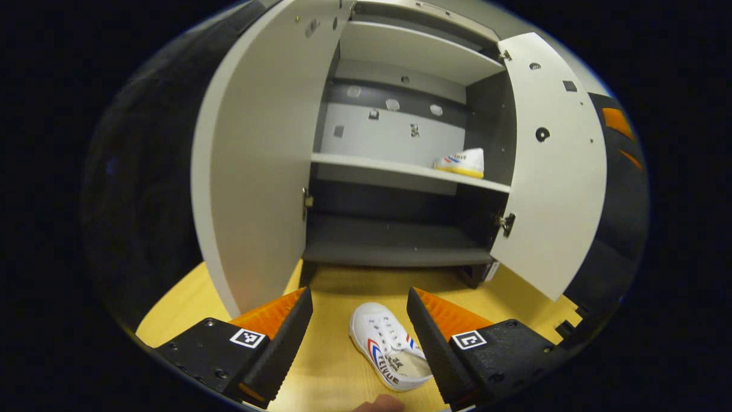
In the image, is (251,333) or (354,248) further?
(354,248)

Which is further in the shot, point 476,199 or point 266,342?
point 476,199

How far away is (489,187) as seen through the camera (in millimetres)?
345

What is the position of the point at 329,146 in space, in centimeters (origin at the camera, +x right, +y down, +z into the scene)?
(-11.3, -21.2, 57.2)

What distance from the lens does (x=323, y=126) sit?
1.682 ft

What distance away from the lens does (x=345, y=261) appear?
13.12 inches

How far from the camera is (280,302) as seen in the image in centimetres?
11.2

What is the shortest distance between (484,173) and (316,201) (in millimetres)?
517

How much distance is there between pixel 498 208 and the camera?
390 mm

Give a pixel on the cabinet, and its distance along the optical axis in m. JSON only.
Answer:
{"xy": [397, 142], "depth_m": 0.593}

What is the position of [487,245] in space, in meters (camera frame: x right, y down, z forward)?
(0.311, 0.112, 0.409)

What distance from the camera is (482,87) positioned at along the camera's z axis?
43.3 centimetres

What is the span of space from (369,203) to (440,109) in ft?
1.507

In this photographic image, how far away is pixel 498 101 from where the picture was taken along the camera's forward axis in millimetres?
371

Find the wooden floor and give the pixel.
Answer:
(337, 376)

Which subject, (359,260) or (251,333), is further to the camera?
(359,260)

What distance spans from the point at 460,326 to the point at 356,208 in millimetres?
523

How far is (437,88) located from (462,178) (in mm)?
464

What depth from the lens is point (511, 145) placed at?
1.160ft
